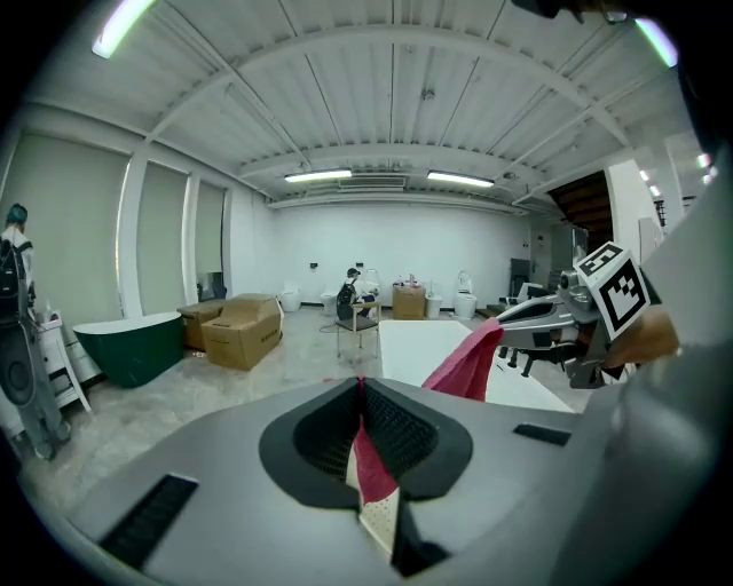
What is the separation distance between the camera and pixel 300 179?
2769 millimetres

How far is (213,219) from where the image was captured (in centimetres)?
252.3

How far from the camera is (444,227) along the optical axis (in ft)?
12.871

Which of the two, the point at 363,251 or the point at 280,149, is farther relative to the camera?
the point at 363,251

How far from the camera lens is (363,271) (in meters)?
4.276

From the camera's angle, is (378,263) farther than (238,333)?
Yes

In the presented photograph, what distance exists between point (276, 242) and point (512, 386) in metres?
5.184

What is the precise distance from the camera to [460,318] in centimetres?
364.0

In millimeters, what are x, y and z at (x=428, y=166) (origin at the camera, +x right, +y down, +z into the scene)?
(1244, -2395, 2770)

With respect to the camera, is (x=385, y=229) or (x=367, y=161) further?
(x=385, y=229)

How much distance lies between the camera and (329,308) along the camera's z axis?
12.349 ft

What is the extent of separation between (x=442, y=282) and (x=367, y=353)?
2.965 metres

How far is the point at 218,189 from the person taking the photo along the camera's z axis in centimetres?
247.2

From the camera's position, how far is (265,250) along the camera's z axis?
12.905 ft

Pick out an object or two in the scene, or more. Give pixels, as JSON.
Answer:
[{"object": "towel", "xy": [465, 364]}]

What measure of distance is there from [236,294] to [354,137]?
3.513 meters

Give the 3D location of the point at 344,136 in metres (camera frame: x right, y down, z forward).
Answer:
(-0.289, -2.302, 2.052)

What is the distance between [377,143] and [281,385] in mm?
3414
